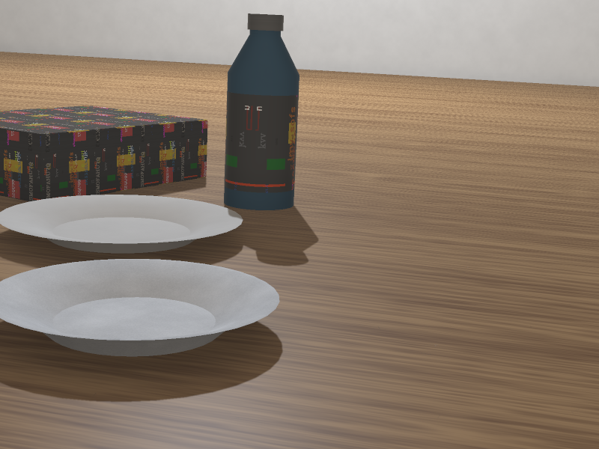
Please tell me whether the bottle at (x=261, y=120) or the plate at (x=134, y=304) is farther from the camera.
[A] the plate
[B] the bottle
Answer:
[B]
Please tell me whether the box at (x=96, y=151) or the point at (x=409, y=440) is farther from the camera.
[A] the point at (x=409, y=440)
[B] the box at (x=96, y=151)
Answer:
[B]
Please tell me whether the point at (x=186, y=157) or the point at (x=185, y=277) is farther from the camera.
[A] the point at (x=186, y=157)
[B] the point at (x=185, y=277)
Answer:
[A]
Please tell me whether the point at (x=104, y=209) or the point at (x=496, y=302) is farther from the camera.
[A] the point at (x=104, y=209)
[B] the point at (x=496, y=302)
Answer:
[A]
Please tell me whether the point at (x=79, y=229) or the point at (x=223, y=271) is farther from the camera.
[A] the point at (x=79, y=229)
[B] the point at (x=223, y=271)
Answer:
[A]
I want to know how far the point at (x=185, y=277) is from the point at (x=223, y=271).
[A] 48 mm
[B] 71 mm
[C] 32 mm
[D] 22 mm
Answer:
[D]
